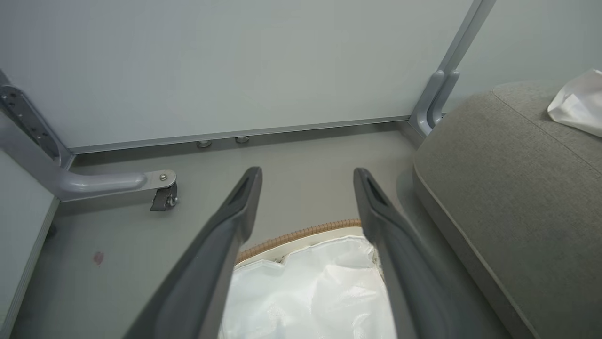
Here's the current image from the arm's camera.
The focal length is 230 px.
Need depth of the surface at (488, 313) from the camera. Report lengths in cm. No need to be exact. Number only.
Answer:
43
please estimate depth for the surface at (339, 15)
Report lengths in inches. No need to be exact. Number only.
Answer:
18
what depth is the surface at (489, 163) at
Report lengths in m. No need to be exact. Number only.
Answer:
0.37
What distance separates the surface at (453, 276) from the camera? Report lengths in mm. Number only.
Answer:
478
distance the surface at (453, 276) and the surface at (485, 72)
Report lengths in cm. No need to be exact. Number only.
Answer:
64
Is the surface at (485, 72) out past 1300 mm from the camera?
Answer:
no
